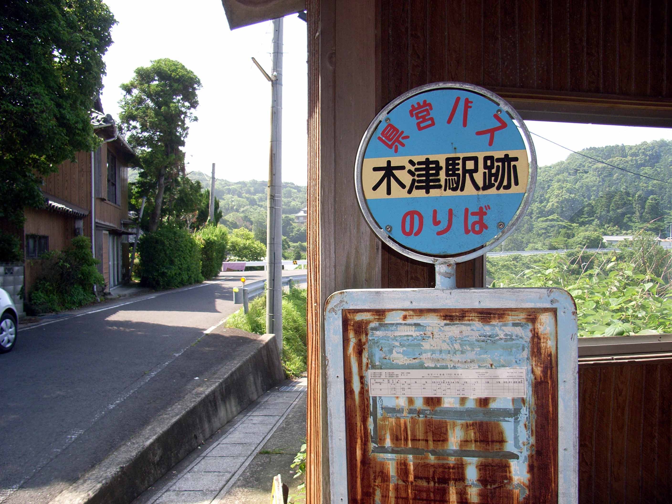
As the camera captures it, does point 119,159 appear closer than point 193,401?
No

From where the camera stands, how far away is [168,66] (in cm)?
2273

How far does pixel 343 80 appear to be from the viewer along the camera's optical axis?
6.86ft

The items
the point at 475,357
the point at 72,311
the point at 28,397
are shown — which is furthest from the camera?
the point at 72,311

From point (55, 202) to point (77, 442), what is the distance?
11.9 m

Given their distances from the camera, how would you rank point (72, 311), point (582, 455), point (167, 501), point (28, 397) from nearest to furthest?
1. point (582, 455)
2. point (167, 501)
3. point (28, 397)
4. point (72, 311)

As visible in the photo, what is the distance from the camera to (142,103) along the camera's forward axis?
892 inches

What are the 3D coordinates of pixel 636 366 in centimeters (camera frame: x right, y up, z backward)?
(179, -68, -297)

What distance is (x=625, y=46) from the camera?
2938mm

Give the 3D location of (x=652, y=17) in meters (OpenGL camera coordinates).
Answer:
(1.87, 1.39, -2.95)

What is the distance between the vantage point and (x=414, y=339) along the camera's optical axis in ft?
5.08

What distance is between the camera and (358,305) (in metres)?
1.58

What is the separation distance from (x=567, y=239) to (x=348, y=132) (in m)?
1.79

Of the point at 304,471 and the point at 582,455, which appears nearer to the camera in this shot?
the point at 582,455

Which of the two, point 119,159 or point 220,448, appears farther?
point 119,159

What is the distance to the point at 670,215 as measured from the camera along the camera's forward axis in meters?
3.16

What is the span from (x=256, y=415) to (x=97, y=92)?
910 centimetres

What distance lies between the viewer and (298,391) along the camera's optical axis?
7625mm

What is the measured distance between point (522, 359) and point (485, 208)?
0.47 meters

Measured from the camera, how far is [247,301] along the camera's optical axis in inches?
388

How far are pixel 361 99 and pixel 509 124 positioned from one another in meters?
0.75

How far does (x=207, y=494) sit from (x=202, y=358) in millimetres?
4022

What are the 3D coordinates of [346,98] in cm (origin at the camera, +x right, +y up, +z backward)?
(4, 64, -209)
